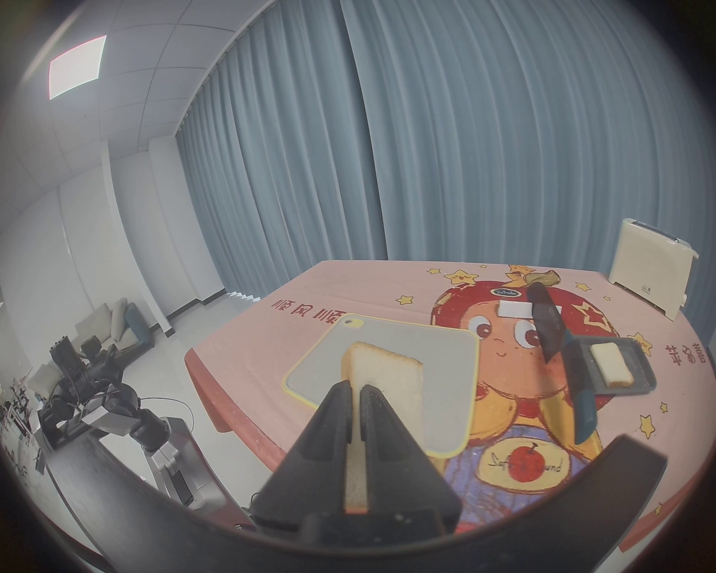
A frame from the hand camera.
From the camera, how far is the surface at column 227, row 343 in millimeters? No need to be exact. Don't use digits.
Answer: three hundred eighty-two millimetres
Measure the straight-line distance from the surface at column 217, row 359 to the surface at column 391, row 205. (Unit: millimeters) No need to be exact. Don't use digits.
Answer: one thousand seven millimetres
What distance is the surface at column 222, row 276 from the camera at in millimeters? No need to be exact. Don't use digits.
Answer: two thousand seven hundred fifty-nine millimetres
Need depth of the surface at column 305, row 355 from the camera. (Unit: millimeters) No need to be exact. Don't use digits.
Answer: three hundred eight millimetres
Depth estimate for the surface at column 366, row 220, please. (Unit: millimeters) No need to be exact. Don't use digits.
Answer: one thousand one hundred five millimetres
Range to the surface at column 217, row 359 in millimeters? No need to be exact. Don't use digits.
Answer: three hundred thirty-three millimetres
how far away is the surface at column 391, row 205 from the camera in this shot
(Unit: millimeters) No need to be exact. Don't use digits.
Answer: one thousand millimetres
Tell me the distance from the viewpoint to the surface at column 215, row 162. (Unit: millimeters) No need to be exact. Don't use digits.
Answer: one thousand five hundred ninety-four millimetres
